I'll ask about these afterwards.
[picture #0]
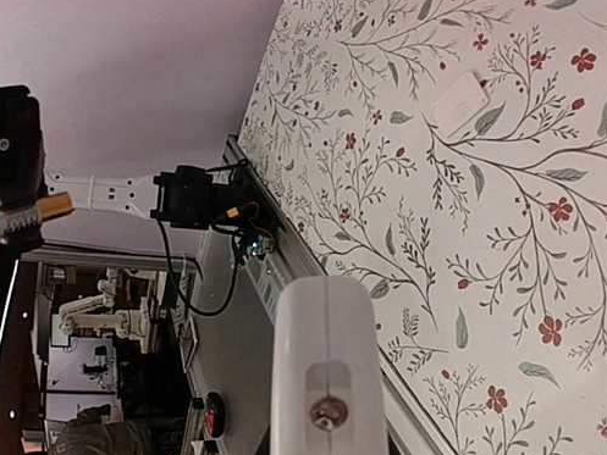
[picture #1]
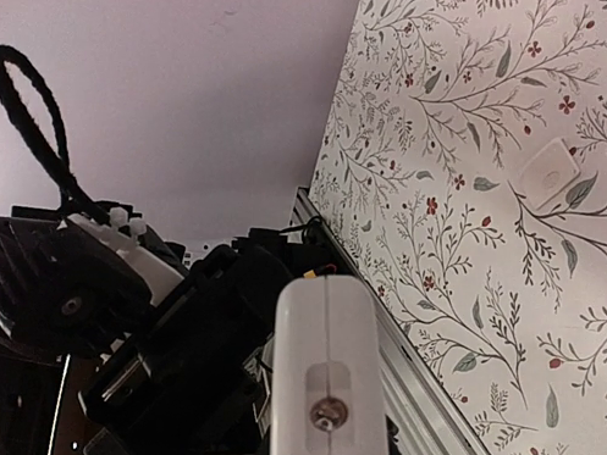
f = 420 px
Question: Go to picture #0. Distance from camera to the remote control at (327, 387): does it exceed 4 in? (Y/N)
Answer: N

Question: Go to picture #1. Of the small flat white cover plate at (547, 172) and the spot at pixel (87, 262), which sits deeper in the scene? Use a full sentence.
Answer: Between the spot at pixel (87, 262) and the small flat white cover plate at (547, 172), the one that lies farther from the camera is the small flat white cover plate at (547, 172).

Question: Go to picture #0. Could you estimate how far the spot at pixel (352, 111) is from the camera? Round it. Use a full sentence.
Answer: The z-distance from the camera to the spot at pixel (352, 111) is 17 in.

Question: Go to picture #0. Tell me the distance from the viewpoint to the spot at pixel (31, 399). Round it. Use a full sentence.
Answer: The spot at pixel (31, 399) is at a depth of 153 in.

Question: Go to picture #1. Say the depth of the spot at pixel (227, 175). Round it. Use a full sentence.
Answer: The depth of the spot at pixel (227, 175) is 30 in.

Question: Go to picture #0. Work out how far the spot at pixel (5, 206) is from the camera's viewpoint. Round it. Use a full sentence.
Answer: Seen from the camera, the spot at pixel (5, 206) lies at a depth of 5 in.

